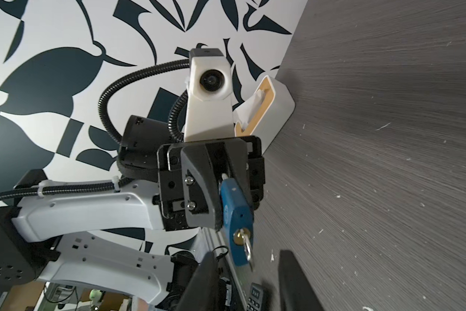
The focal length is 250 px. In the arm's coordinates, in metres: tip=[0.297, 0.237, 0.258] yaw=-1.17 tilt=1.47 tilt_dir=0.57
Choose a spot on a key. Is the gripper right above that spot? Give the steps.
Key: at (247, 248)
Where the gripper would land: right of the picture
Error right in the picture ~ -0.035 m
Error up in the picture ~ 0.026 m
Picture right, in the arm's axes = (cos(yaw), sin(yaw)) = (cos(-1.17), sin(-1.17)) = (0.390, -0.921)
Picture up, in the arm's axes = (-sin(yaw), cos(yaw)) = (0.921, 0.390)
Move = error right * picture right + error up * picture up = -0.035 * (0.390, -0.921) + 0.026 * (0.921, 0.390) = (0.010, 0.042) m
Goal = tip + move = (0.297, 0.237) + (0.010, 0.042) = (0.307, 0.279) m
Length of the move = sqrt(0.010**2 + 0.042**2) = 0.043 m
Lined up (within 0.02 m)? 0.043 >= 0.02, so no
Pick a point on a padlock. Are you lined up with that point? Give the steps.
Padlock: at (236, 223)
Where the gripper would land: right of the picture
Error right in the picture ~ -0.029 m
Error up in the picture ~ 0.034 m
Picture right, in the arm's axes = (cos(yaw), sin(yaw)) = (cos(-1.17), sin(-1.17)) = (0.390, -0.921)
Picture up, in the arm's axes = (-sin(yaw), cos(yaw)) = (0.921, 0.390)
Move = error right * picture right + error up * picture up = -0.029 * (0.390, -0.921) + 0.034 * (0.921, 0.390) = (0.020, 0.040) m
Goal = tip + move = (0.297, 0.237) + (0.020, 0.040) = (0.317, 0.277) m
Length of the move = sqrt(0.020**2 + 0.040**2) = 0.045 m
Lined up (within 0.02 m)? 0.045 >= 0.02, so no
